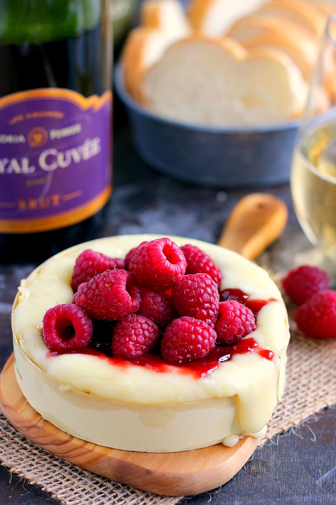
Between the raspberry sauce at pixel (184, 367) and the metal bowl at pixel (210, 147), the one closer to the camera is the raspberry sauce.
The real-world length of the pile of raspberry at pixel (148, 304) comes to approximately seventy-eight millimetres.
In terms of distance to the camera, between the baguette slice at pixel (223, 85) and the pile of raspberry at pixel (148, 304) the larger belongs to the baguette slice.
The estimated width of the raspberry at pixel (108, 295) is nineteen millimetres.
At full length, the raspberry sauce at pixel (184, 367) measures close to eighty-seven millimetres.
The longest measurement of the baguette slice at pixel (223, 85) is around ninety-nine millimetres.
